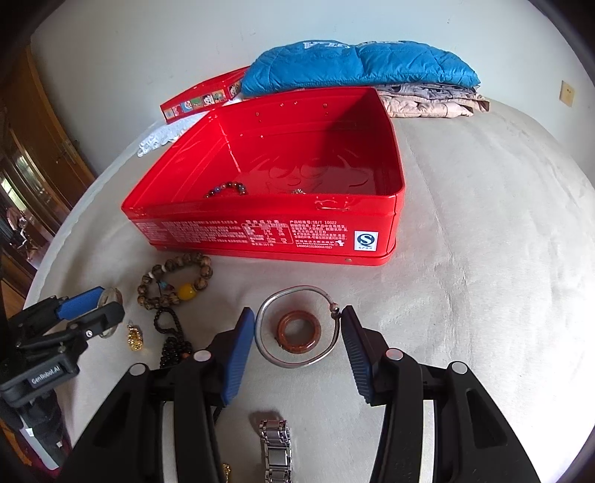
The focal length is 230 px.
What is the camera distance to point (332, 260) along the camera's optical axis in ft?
0.556

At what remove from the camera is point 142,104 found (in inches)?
26.01

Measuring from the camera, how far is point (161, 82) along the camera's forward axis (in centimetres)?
57.9

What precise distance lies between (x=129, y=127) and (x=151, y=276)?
3.537 ft

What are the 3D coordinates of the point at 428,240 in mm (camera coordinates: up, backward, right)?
(11, -167, 109)

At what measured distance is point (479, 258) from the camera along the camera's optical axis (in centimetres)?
14.6

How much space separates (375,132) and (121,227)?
39.4cm

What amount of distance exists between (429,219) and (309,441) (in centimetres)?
19.6

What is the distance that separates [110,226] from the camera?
0.290m

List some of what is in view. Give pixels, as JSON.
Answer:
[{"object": "thin silver wire bangle", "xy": [298, 327]}]

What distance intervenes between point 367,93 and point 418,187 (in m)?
0.152

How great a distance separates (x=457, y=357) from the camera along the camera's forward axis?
112 millimetres

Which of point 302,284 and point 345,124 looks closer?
point 302,284

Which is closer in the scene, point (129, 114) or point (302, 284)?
point (302, 284)

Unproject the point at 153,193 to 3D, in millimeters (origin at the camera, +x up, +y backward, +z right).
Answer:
(69, -218, -165)

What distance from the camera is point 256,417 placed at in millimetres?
118

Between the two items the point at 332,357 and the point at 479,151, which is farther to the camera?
the point at 479,151

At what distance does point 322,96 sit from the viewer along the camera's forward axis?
10.20 inches
